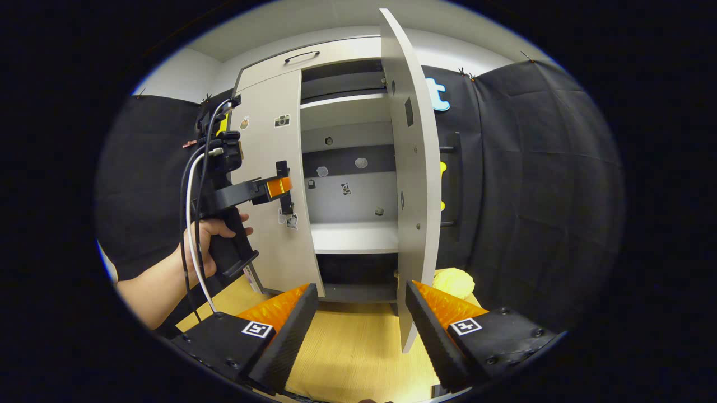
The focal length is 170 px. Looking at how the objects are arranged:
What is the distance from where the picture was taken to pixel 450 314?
7.1 centimetres

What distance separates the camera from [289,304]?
3.67 inches

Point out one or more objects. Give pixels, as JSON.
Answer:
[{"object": "wooden table", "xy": [347, 347]}]

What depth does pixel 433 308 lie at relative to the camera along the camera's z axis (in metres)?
0.082
